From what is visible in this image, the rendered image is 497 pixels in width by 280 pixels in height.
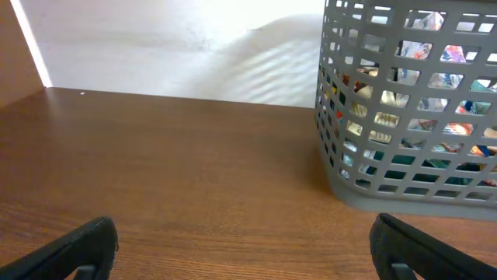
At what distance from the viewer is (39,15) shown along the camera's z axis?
0.557 meters

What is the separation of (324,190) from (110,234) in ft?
1.057

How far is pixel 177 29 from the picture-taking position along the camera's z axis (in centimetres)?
54.8

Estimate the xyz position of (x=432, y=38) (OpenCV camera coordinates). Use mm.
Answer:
(144, -80, 197)

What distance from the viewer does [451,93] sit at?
0.715ft

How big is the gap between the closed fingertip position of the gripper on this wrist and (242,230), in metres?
0.220

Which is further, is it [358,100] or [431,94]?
[358,100]

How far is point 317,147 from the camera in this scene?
1.536ft

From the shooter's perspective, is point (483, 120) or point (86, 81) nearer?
point (483, 120)

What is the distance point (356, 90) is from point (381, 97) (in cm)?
3.2

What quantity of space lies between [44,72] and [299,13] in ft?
2.077

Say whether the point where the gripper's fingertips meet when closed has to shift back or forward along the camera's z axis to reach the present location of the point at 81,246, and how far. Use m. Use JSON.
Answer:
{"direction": "back", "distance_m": 0.020}

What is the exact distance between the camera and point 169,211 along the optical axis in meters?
0.320

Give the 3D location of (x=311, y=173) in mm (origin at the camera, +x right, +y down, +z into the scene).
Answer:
(99, 53, 400)

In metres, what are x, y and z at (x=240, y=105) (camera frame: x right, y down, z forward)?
(-0.022, -0.084, 0.607)

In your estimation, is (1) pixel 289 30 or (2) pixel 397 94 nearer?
(2) pixel 397 94

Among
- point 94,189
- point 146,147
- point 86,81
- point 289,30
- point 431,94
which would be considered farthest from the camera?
point 86,81

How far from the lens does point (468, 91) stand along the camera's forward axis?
214 millimetres

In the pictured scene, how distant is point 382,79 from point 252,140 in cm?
27.8

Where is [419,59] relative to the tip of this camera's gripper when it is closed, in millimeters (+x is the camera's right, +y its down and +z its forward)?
(143, -101, 112)

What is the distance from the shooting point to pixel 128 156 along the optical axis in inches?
16.16

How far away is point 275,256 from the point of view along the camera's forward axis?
27.5cm

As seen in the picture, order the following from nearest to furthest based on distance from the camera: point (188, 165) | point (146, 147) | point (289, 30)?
point (188, 165), point (146, 147), point (289, 30)

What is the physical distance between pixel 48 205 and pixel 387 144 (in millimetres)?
408

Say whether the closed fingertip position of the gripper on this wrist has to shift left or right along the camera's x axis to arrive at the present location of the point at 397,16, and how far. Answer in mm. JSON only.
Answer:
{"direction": "right", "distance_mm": 120}

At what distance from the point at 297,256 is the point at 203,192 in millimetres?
151

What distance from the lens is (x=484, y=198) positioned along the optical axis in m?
0.302
